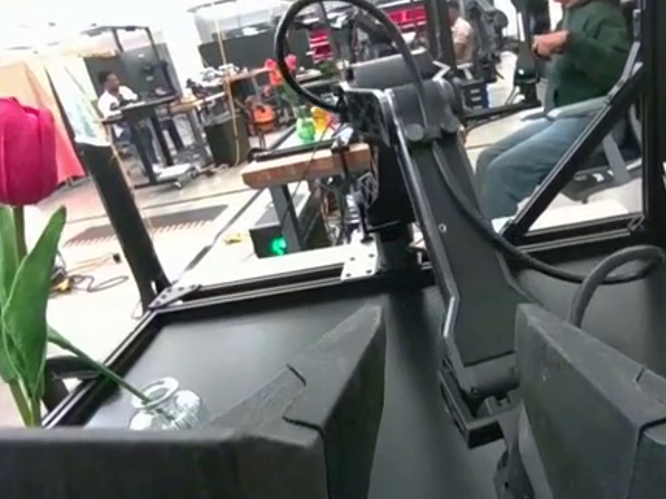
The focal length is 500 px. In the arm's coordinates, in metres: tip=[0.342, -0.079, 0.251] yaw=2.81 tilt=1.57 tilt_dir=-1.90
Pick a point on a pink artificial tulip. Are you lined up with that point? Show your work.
Pink artificial tulip: at (16, 130)
Going straight down, the gripper lands: below the image
Offset right in the image ≈ -0.173 m
Offset up in the image ≈ 0.120 m
Image right, in the arm's axes = (cos(yaw), sin(yaw)) = (cos(2.81), sin(2.81)) = (-0.946, 0.326)
Image up, in the arm's axes = (-sin(yaw), cos(yaw)) = (-0.326, -0.946)
Move = offset right × image right + offset up × image up = -0.173 × (-0.946, 0.326) + 0.120 × (-0.326, -0.946) = (0.125, -0.170) m
Target = tip + move = (0.342, -0.079) + (0.125, -0.170) = (0.467, -0.249) m
Length of the move = √(0.125² + (-0.170)²) = 0.211 m
Lined up (within 0.02 m)? 0.211 ≥ 0.02, so no
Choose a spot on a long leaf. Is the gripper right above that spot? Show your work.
Long leaf: at (24, 323)
Going straight down, the gripper lands: below the image
Offset right in the image ≈ -0.210 m
Offset up in the image ≈ 0.117 m
Image right, in the arm's axes = (cos(yaw), sin(yaw)) = (cos(2.81), sin(2.81)) = (-0.946, 0.326)
Image up, in the arm's axes = (-sin(yaw), cos(yaw)) = (-0.326, -0.946)
Move = offset right × image right + offset up × image up = -0.210 × (-0.946, 0.326) + 0.117 × (-0.326, -0.946) = (0.161, -0.179) m
Target = tip + move = (0.342, -0.079) + (0.161, -0.179) = (0.503, -0.258) m
Length of the move = √(0.161² + (-0.179)²) = 0.241 m
Lined up (within 0.02 m)? 0.241 ≥ 0.02, so no
